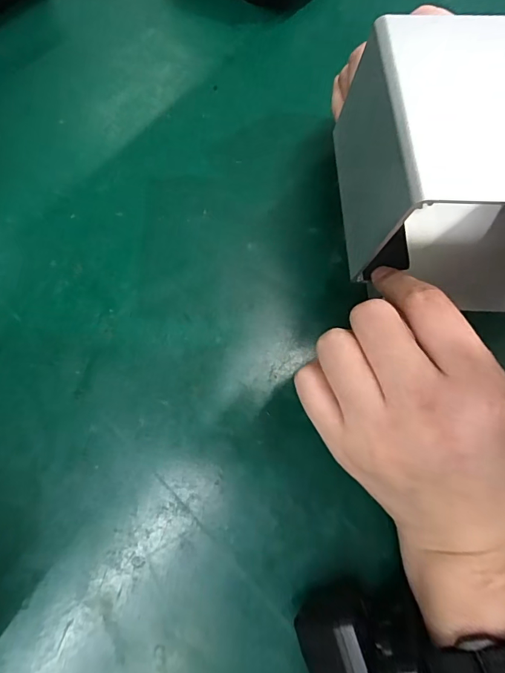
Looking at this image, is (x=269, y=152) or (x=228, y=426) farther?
(x=269, y=152)

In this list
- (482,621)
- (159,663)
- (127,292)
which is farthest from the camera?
(127,292)

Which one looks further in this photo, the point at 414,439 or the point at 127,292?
the point at 127,292

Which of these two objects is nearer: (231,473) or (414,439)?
(414,439)

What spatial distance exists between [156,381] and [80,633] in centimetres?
11.9

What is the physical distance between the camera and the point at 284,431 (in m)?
0.26

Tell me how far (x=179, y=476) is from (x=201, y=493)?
1.4 cm

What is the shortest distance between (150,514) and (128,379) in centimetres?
7.1

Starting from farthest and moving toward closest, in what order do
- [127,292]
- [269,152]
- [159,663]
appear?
[269,152]
[127,292]
[159,663]

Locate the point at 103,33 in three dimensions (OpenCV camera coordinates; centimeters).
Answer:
(-13.7, -27.8, 31.5)

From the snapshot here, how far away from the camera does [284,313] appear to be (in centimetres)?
26.8

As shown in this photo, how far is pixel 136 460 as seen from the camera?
0.25 meters

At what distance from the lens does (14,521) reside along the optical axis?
23.3 cm

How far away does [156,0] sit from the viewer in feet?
1.06

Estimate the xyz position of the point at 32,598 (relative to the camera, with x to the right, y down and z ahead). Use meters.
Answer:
(-0.112, 0.126, 0.229)

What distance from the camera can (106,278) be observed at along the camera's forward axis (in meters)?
0.27

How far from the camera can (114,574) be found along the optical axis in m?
0.23

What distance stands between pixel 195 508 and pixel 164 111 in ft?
0.92

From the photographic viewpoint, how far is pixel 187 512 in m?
0.24

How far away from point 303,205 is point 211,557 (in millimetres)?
218

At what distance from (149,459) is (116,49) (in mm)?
334

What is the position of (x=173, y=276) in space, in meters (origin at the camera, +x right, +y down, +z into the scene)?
(-0.054, -0.043, 0.269)

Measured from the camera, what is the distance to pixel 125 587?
233 mm
